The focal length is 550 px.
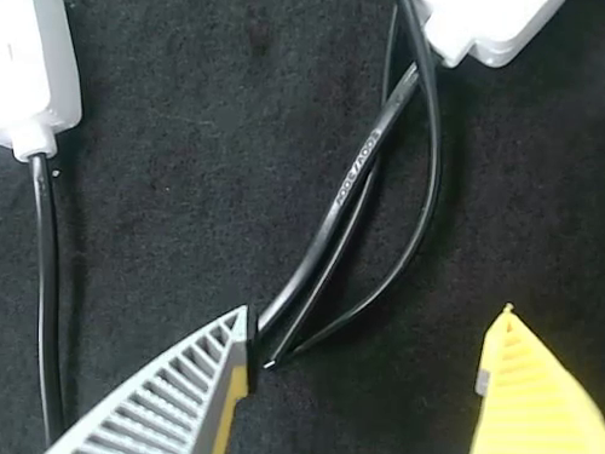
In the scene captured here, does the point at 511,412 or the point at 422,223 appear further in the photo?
the point at 422,223

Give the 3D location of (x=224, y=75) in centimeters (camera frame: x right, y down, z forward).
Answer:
(-2.2, -4.2, 15.3)

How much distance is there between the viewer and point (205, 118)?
0.153 metres

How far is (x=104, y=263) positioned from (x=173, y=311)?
25 millimetres

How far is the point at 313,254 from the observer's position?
0.138 m

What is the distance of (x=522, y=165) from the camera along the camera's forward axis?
0.435 ft

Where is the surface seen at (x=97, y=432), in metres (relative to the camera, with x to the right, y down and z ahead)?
(-0.033, 0.033, 0.086)

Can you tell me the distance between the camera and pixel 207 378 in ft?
0.331

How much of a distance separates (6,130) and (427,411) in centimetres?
13.3

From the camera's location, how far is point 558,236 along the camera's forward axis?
12.9cm

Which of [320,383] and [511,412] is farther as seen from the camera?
[320,383]

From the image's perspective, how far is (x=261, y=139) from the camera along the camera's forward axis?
0.486 feet

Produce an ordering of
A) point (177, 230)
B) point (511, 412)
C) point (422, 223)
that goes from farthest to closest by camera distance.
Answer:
point (177, 230)
point (422, 223)
point (511, 412)

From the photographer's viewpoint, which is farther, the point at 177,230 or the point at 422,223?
the point at 177,230

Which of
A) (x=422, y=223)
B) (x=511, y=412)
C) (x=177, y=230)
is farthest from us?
(x=177, y=230)

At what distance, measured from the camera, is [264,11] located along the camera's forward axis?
153 millimetres

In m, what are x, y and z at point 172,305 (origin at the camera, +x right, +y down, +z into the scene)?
(-0.035, 0.021, 0.148)

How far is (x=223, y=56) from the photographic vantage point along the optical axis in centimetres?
15.4

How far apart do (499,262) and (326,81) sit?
0.207 ft

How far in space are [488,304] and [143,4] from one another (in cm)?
12.7

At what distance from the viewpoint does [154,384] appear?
97 mm

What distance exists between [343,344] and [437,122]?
0.187 feet

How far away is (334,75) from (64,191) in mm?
85
